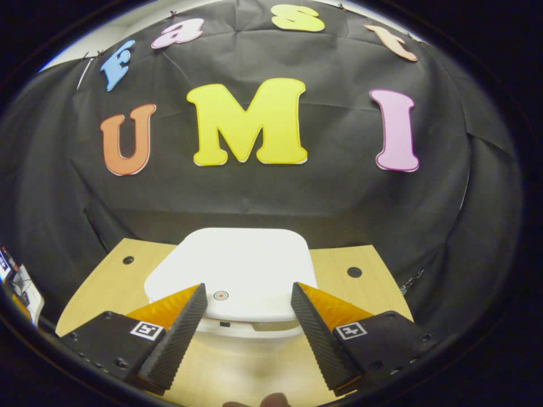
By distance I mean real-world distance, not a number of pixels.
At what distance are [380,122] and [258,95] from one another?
364 mm

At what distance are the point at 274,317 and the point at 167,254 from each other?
0.572 metres

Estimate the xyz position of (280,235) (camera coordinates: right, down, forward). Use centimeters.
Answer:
(1.5, 5.7, 28.5)

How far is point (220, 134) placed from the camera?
462 millimetres

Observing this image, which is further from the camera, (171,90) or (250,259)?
(171,90)

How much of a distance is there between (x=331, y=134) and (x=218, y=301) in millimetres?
494

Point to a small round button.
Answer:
(221, 295)

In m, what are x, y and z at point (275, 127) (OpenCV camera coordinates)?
(0.015, -0.233, 0.451)

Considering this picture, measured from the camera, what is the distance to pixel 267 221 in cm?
56.1

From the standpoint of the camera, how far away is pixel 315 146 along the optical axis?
46.7 centimetres

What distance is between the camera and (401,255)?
601mm

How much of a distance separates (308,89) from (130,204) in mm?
763

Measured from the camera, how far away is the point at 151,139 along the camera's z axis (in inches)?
18.20

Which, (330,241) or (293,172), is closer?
(293,172)

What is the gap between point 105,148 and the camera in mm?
457

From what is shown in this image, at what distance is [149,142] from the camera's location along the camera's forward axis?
46.5cm

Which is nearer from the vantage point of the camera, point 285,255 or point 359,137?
point 285,255

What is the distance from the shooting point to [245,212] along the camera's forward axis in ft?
1.813
